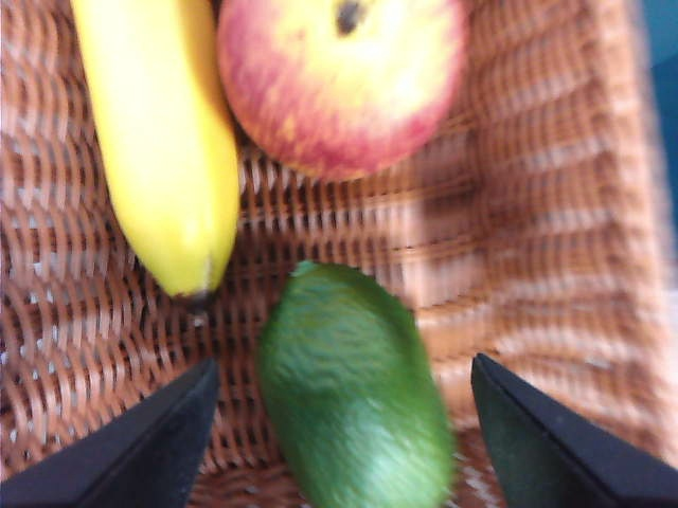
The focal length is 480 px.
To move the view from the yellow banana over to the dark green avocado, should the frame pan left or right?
right
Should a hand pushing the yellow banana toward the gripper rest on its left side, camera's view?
yes
